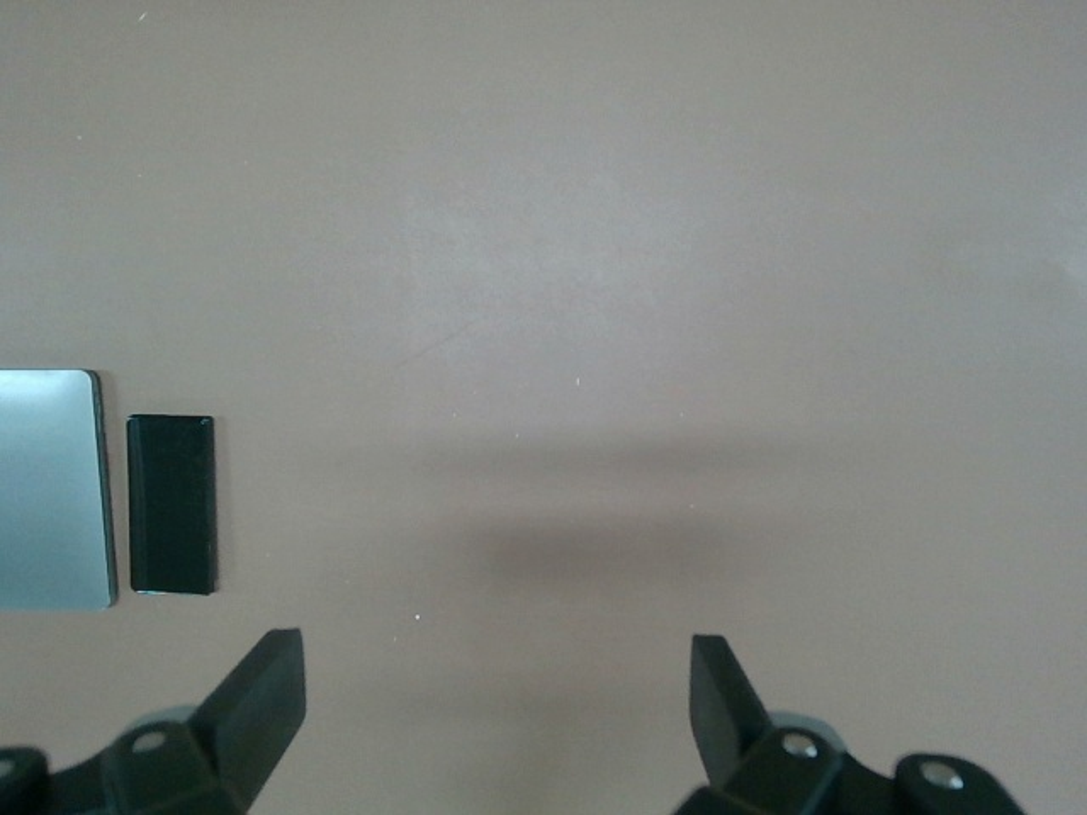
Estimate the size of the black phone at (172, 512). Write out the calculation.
Physical span ≈ 15.8 cm
Endpoints: (171, 414), (174, 592)
Apparent span = √((174 - 171)² + (592 - 414)²) = 178 px
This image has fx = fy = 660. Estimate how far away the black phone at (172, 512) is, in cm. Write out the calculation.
Depth = focal length · physical span / apparent span = 660 · 15.8 / 178 = 58.6 cm
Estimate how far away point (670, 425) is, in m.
0.56
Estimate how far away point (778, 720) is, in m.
0.58
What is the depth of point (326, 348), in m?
0.56
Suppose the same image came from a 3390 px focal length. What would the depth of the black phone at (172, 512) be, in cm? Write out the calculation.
Depth = focal length · physical span / apparent span = 3390 · 15.8 / 178 = 300.9 cm
